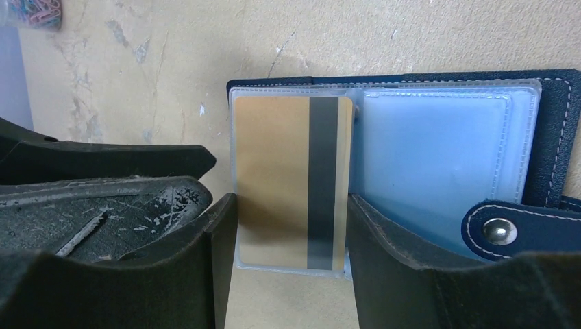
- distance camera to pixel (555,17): 9.6 cm
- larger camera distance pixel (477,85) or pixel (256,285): pixel (256,285)
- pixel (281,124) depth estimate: 13.4 cm
